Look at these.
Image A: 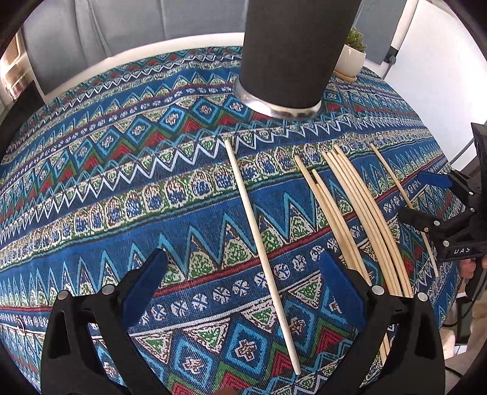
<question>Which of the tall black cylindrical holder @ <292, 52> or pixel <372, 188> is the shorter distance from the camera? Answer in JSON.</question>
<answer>{"result": "tall black cylindrical holder @ <292, 52>"}</answer>
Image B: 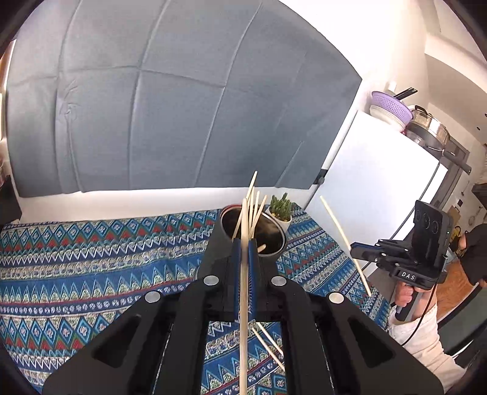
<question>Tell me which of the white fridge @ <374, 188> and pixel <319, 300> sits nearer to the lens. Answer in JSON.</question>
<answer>{"result": "pixel <319, 300>"}</answer>
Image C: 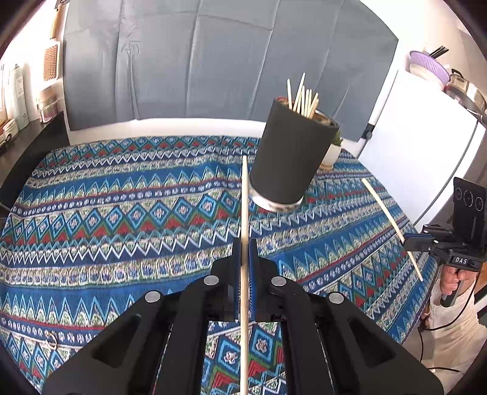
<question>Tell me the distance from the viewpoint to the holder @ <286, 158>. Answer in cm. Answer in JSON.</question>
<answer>{"result_cm": 25.8}</answer>
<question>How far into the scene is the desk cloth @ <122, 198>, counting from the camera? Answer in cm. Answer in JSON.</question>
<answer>{"result_cm": 25.6}</answer>
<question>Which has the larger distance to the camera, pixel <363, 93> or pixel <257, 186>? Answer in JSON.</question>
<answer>{"result": "pixel <363, 93>"}</answer>
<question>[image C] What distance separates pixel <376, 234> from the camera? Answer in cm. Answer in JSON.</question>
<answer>{"result_cm": 33.4}</answer>
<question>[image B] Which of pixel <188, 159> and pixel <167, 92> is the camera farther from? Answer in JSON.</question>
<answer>{"result": "pixel <188, 159>"}</answer>
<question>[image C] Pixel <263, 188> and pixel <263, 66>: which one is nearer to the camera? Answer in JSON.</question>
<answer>{"result": "pixel <263, 188>"}</answer>
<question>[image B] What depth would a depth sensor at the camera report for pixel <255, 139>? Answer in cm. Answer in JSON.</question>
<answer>{"result_cm": 54.9}</answer>
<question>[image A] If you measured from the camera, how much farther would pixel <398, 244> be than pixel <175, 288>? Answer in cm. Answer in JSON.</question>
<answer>{"result_cm": 2.7}</answer>
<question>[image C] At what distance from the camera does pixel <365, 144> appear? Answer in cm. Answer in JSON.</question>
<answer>{"result_cm": 79.6}</answer>
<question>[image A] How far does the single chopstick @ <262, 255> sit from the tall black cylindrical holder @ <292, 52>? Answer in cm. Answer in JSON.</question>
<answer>{"result_cm": 17.1}</answer>
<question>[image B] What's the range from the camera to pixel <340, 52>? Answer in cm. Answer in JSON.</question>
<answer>{"result_cm": 45.4}</answer>
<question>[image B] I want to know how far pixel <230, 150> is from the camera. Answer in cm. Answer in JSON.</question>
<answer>{"result_cm": 53.1}</answer>
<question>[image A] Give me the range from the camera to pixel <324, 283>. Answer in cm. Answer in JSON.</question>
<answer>{"result_cm": 11.6}</answer>
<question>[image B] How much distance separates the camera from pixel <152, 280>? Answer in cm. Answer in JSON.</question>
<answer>{"result_cm": 28.8}</answer>
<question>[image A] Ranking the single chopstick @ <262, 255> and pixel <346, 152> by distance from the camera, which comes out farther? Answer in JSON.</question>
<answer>{"result": "pixel <346, 152>"}</answer>
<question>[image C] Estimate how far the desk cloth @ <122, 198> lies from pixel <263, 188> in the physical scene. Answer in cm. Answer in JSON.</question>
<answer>{"result_cm": 23.2}</answer>
